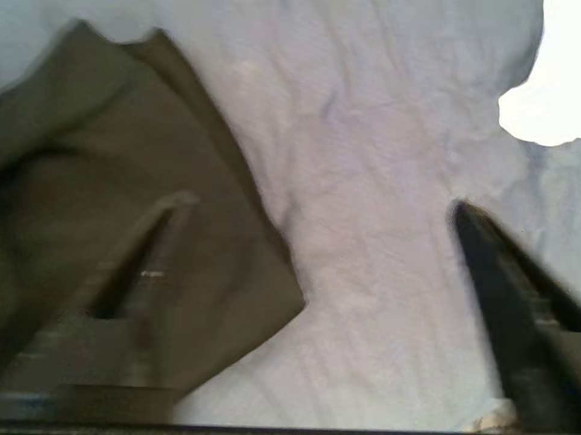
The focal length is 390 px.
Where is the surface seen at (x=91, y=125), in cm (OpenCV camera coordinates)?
(-15.9, -7.3, 31.1)

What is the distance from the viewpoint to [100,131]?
31.4 cm

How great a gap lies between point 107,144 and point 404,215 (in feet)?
0.94

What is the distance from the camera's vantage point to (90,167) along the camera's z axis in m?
0.32

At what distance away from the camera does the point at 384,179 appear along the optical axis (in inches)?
15.83

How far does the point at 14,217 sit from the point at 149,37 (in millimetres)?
186

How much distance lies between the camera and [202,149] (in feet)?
1.09

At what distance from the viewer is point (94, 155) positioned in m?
0.32

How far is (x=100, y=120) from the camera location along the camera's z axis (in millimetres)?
312

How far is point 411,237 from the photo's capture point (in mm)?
407

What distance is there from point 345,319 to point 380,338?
1.71 inches

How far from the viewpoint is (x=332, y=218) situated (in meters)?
0.38

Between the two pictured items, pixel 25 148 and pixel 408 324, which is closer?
pixel 25 148

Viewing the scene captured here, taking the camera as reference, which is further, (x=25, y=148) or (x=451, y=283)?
(x=451, y=283)

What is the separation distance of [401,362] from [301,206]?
0.19 metres

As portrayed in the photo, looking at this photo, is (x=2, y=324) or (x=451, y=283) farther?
(x=451, y=283)

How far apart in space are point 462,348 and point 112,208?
36.9 cm

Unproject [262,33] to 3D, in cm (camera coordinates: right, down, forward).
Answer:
(-2.6, -17.2, 36.5)

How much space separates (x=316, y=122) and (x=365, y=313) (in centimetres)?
19.5

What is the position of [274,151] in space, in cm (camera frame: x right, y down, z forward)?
(-1.5, -6.1, 36.1)

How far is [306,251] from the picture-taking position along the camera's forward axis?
37.2 centimetres
